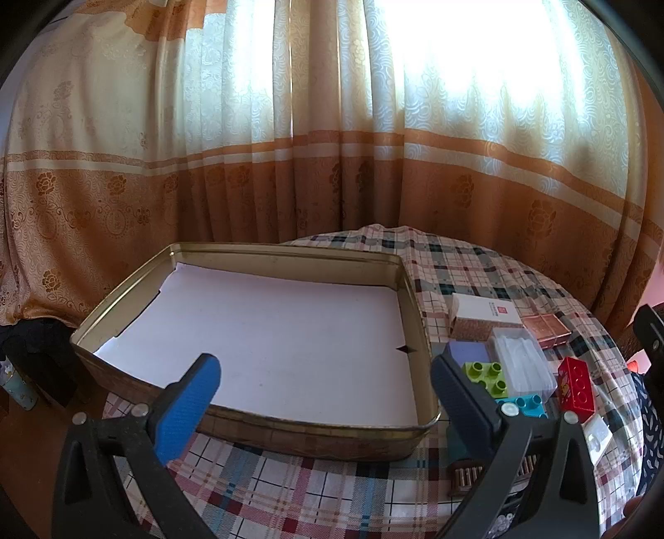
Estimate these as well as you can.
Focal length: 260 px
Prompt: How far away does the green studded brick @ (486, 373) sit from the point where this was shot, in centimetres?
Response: 14.1 centimetres

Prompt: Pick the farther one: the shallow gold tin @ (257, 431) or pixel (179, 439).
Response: the shallow gold tin @ (257, 431)

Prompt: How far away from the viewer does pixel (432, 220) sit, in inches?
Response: 20.3 inches

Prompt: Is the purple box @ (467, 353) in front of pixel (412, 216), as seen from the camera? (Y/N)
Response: Y

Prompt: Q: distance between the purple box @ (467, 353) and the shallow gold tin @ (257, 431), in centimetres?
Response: 16.9 centimetres

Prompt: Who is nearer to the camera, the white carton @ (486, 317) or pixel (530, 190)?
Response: the white carton @ (486, 317)

